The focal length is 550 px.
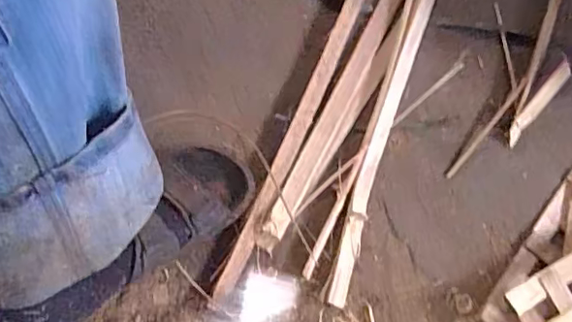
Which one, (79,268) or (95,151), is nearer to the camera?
(95,151)

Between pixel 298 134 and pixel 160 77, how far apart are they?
0.606 feet

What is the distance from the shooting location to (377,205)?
610mm

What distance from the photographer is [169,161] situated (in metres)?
0.565

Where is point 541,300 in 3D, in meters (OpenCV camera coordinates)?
(0.256, 0.139, 0.559)

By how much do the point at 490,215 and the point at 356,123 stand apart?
0.599ft

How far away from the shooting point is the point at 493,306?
0.584 meters

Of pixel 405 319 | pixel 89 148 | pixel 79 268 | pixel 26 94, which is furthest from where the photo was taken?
pixel 405 319

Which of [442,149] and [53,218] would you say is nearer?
[53,218]

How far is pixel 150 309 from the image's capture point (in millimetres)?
575

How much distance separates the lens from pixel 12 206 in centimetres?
37.8

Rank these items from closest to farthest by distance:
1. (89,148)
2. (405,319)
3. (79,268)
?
(89,148) < (79,268) < (405,319)

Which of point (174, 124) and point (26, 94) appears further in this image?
point (174, 124)

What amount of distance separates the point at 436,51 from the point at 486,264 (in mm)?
257

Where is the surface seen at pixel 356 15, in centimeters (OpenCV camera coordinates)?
(8.6, -17.9, 67.8)

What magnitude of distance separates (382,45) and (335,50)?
0.058m

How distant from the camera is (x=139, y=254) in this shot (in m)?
0.524

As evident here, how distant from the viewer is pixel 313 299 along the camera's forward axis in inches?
22.87

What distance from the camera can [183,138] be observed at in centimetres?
63.0

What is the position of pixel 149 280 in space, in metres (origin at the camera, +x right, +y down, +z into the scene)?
(-0.141, 0.124, 0.579)

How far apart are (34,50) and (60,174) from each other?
101 millimetres

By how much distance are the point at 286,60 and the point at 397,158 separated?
18.2 cm

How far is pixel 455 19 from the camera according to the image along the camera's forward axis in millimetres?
684
